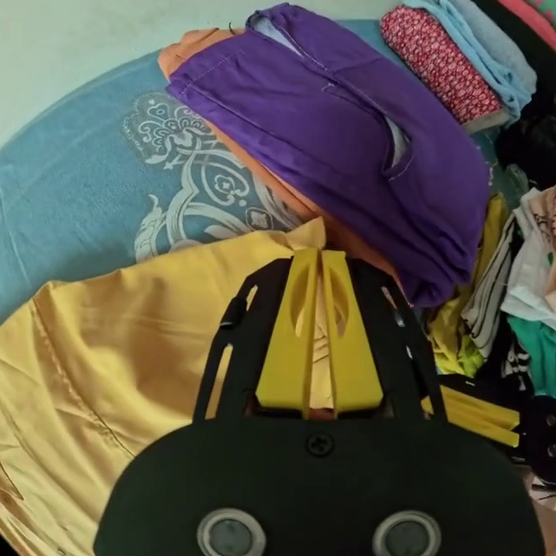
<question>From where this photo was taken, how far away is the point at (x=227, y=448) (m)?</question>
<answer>0.050</answer>
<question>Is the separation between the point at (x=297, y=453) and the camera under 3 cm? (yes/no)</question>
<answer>No.</answer>
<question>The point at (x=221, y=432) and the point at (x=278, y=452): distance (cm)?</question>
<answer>1.5</answer>
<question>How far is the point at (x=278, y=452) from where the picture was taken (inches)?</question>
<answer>1.9</answer>
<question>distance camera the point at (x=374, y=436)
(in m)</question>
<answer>0.048</answer>
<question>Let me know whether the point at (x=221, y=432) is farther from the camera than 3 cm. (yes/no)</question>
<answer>Yes.</answer>
